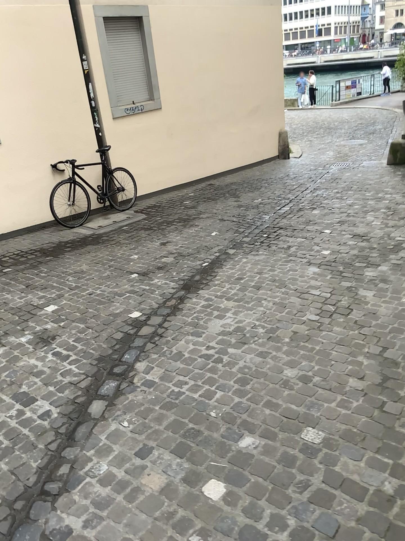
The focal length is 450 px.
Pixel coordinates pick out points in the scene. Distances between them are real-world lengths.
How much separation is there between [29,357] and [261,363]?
160 cm

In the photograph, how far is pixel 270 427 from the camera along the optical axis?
2.26 meters

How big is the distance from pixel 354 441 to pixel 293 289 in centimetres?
183

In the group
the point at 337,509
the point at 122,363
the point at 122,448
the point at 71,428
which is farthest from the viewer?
the point at 122,363

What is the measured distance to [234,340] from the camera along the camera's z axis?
3121mm

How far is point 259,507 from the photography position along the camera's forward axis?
182cm

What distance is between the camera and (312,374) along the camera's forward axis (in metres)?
2.64

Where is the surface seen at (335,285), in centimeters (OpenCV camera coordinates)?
(114, 18, 382)

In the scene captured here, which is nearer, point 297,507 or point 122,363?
point 297,507

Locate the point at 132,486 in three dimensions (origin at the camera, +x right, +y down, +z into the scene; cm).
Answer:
(-31, 99, 200)

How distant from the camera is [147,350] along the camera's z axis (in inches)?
122

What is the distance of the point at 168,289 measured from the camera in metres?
4.10

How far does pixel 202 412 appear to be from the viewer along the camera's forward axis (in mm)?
2428

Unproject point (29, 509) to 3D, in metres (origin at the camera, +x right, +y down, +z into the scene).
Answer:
(-0.75, 1.06, 1.95)

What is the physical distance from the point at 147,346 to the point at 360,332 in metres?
1.47

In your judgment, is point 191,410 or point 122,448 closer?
point 122,448

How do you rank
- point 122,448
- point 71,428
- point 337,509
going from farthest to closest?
point 71,428 → point 122,448 → point 337,509

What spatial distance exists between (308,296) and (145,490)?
2.17m

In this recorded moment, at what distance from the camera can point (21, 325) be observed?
140 inches

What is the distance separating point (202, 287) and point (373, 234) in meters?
2.07

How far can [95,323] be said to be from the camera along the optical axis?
11.7ft

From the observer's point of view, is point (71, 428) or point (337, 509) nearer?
point (337, 509)

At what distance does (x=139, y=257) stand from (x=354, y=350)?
2761 mm
